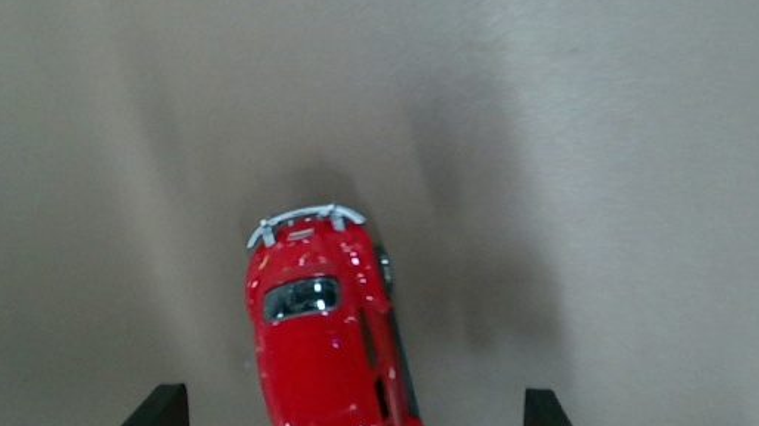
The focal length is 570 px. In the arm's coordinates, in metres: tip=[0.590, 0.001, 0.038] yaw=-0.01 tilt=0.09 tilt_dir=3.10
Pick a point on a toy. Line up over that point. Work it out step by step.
Toy: pixel (341, 403)
Spot straight below the gripper: (363, 397)
Error right in the image ≈ -0.006 m
Error up in the image ≈ -0.001 m
Image right, in the arm's axes = (cos(yaw), sin(yaw)) = (cos(-0.01), sin(-0.01)) = (1.000, -0.010)
Image up, in the arm's axes = (-sin(yaw), cos(yaw)) = (0.010, 1.000)
Move = error right × image right + error up × image up = -0.006 × (1.000, -0.010) + (-0.001) × (0.010, 1.000) = (-0.006, -0.001) m
New position = tip + move = (0.590, 0.001) + (-0.006, -0.001) = (0.584, 0.000) m
Length of the move = √((-0.006)² + (-0.001)²) = 0.006 m
Lined up before moving (within 0.02 m)? 0.006 < 0.02, so yes
